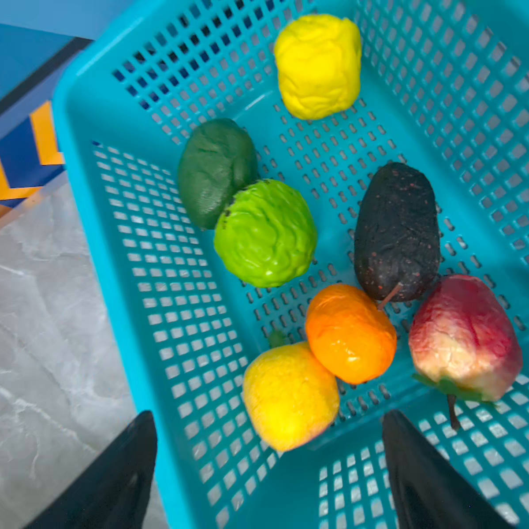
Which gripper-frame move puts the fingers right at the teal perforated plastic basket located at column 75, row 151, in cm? 13.7 left, then 5.9 up, then 15.1 forward
